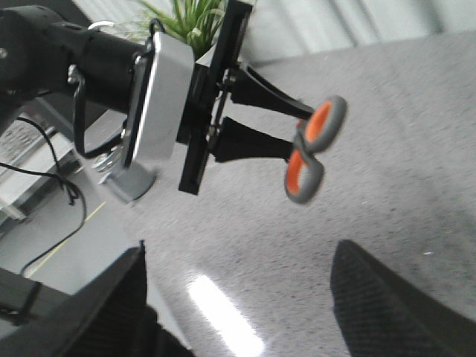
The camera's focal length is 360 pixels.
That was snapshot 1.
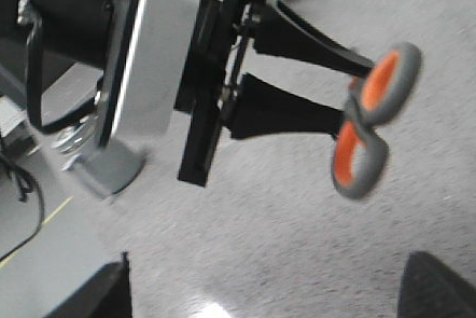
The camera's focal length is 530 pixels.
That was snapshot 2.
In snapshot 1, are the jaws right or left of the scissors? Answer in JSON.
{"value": "left"}

